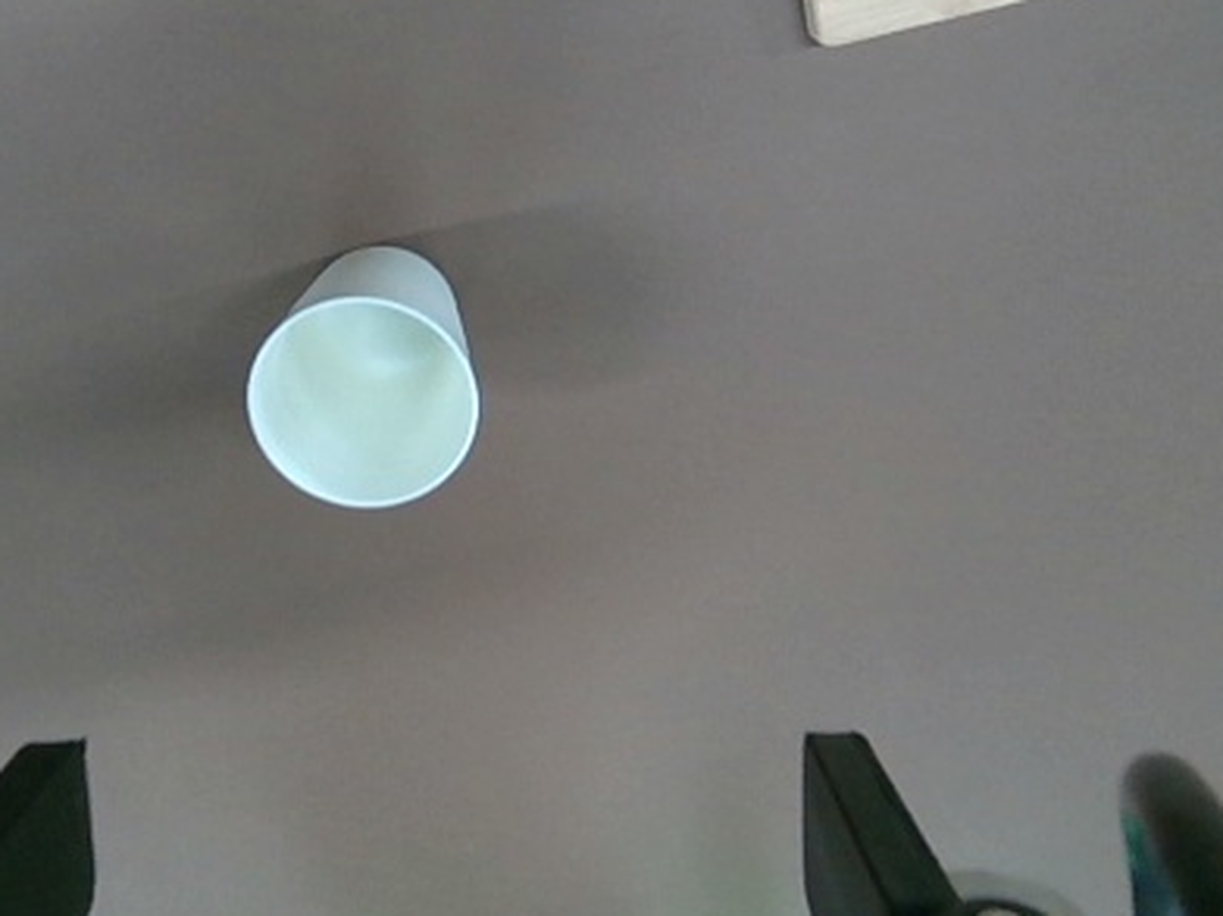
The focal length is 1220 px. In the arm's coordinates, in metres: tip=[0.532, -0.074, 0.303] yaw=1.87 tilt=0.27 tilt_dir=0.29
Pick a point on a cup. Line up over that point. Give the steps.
Cup: pixel (364, 386)
Going straight down, the gripper lands at: (490, 167)
Offset right in the image ≈ -0.050 m
Offset up in the image ≈ -0.081 m
Image right, in the arm's axes = (cos(yaw), sin(yaw)) = (cos(1.87), sin(1.87)) = (-0.295, 0.956)
Image up, in the arm's axes = (-sin(yaw), cos(yaw)) = (-0.956, -0.295)
Move = offset right × image right + offset up × image up = -0.050 × (-0.295, 0.956) + (-0.081) × (-0.956, -0.295) = (0.092, -0.024) m
Goal = tip + move = (0.532, -0.074) + (0.092, -0.024) = (0.624, -0.098) m
Distance to move = √(0.092² + (-0.024)²) = 0.095 m
Lined up before moving (within 0.02 m)? 0.095 ≥ 0.02, so no
